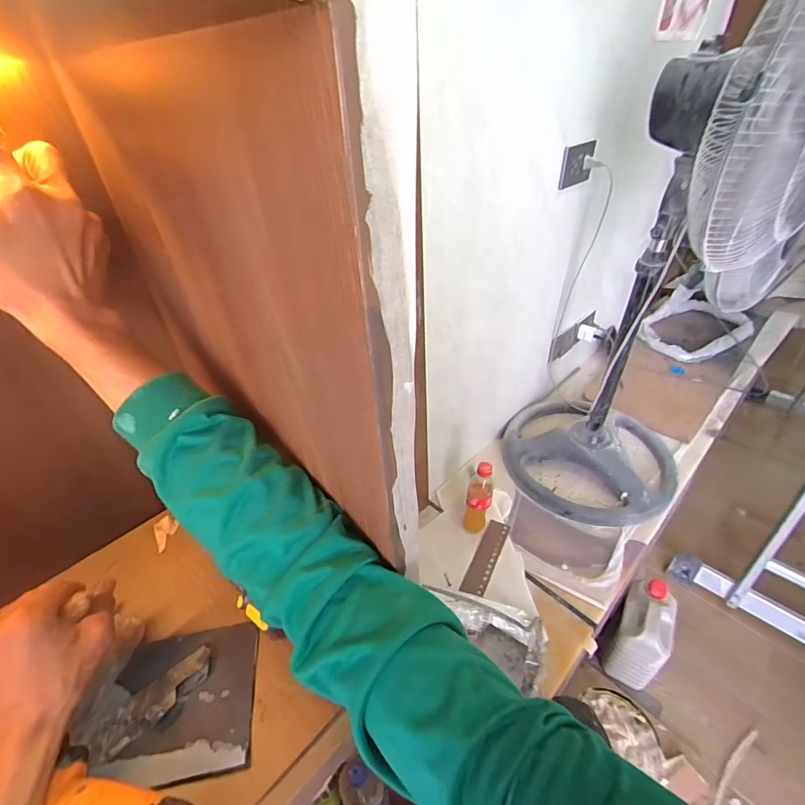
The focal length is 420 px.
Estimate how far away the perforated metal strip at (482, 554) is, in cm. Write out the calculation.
Endpoints: (501, 522), (470, 594)
True size ≈ 16.3 cm
Size in pixels = √((501 - 470)² + (594 - 522)²) = 78 px
Depth = focal length · true size / size in pixels = 420 · 16.3 / 78 = 87.8 cm
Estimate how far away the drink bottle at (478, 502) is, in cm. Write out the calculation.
Endpoints: (484, 461), (474, 534)
True size ≈ 15.2 cm
Size in pixels = √((484 - 474)² + (534 - 461)²) = 74 px
Depth = focal length · true size / size in pixels = 420 · 15.2 / 74 = 86.3 cm
